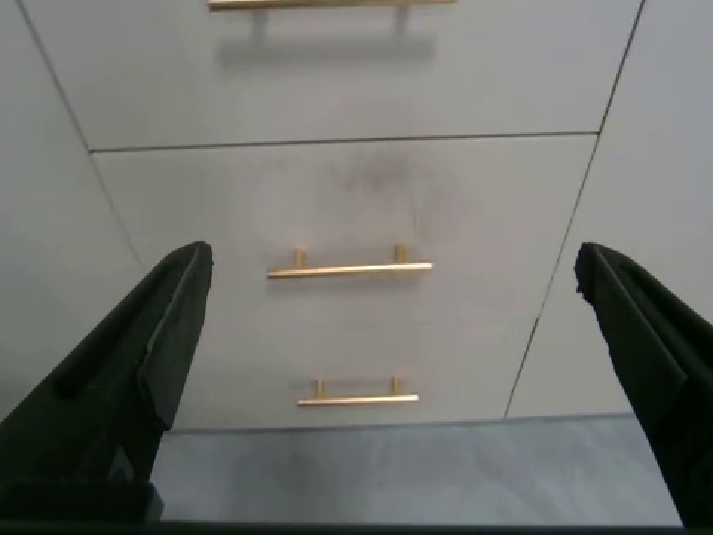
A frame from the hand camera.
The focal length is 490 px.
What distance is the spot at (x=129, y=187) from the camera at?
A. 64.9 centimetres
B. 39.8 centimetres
B
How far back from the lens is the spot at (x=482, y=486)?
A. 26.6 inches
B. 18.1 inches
A
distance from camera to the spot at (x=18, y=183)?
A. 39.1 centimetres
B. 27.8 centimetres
A
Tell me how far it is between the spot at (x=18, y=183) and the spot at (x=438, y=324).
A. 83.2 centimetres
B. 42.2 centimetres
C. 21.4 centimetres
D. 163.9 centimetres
B
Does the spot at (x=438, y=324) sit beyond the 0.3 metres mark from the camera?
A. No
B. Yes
B
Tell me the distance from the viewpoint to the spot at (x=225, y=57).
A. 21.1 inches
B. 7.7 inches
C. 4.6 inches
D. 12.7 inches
D
